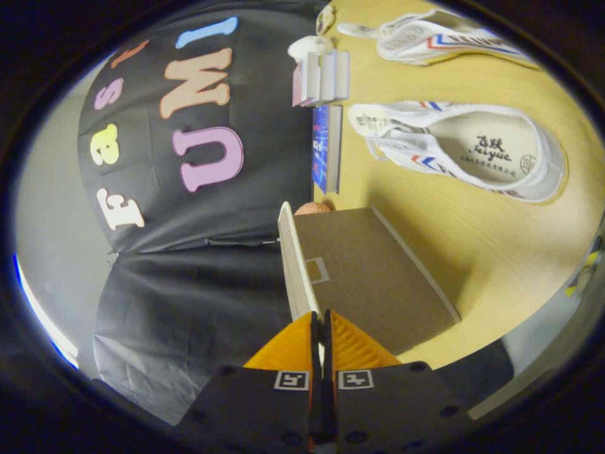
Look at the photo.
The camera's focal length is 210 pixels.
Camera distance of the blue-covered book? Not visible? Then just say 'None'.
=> 50.4 centimetres
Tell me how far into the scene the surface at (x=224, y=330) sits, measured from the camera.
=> 64.4 centimetres
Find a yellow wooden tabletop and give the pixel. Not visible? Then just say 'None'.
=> (x=482, y=239)
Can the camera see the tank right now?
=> no
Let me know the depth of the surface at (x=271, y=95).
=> 66.8 centimetres
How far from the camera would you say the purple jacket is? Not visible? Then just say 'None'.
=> None
